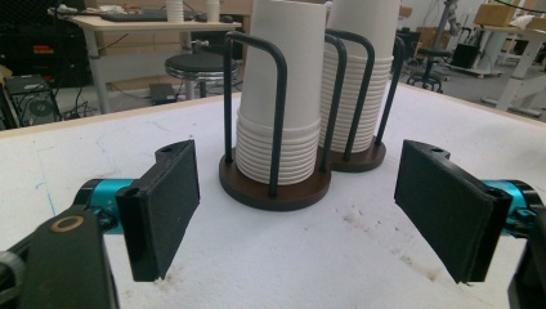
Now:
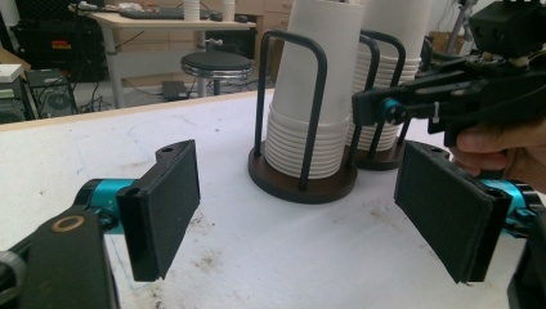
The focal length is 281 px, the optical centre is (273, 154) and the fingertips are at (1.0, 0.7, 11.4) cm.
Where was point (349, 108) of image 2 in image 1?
[318, 110]
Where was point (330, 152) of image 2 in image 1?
[300, 157]
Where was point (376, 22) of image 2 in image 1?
[345, 21]
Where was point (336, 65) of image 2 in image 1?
[301, 66]
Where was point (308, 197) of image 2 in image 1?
[278, 204]
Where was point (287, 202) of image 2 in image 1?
[257, 210]
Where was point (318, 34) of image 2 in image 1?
[280, 36]
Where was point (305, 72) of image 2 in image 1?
[269, 76]
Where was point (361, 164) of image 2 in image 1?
[336, 166]
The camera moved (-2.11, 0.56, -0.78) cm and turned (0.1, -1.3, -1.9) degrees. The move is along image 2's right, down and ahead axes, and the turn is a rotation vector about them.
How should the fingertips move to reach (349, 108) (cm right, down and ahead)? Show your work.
Match in image 1: (318, 110)
Lens distortion: small
Corrected for the turn = (318, 110) rotated by (-0.1, 1.3, 1.9) degrees = (326, 112)
Disparity in x = 326 - 349 = -23 px
Pixels from centre = 326 - 273 = 53 px
Depth = (focal length * move right - pixels from centre * move ahead) / disparity = (281 * (-2.11) - 53 * (-0.78)) / (-23) = (-592.91 - (-41.34)) / (-23) = -551.57 / (-23) = 24.0 cm
Right of the camera = (x - centre x) * depth / focal length = (349 - 273) * 24.0 / 281 = 6.5 cm
Down from the camera = (y - centre y) * depth / focal length = (108 - 154) * 24.0 / 281 = -3.9 cm
From the fingertips = (right, down, depth) - fingertips = (6.5, -3.9, 24.0) - (1.0, 0.7, 11.4) = (5.5, -4.6, 12.6) cm
Is that point where the fingertips would close? no
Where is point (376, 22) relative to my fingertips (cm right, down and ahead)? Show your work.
Match in image 1: (345, 21)
Lens distortion: small
Corrected for the turn = (345, 21) rotated by (-0.1, 1.3, 1.9) degrees = (356, 23)
Disparity in x = 356 - 376 = -20 px
Pixels from centre = 356 - 273 = 83 px
Depth = (focal length * move right - pixels from centre * move ahead) / disparity = (281 * (-2.11) - 83 * (-0.78)) / (-20) = (-592.91 - (-64.74)) / (-20) = -528.17 / (-20) = 26.4 cm
Right of the camera ~ 9.8 cm
Down from the camera ~ -12.5 cm
From the fingertips = (right, down, depth) - fingertips = (9.8, -12.5, 26.4) - (1.0, 0.7, 11.4) = (8.8, -13.2, 15.0) cm
Is that point where the fingertips would close? no
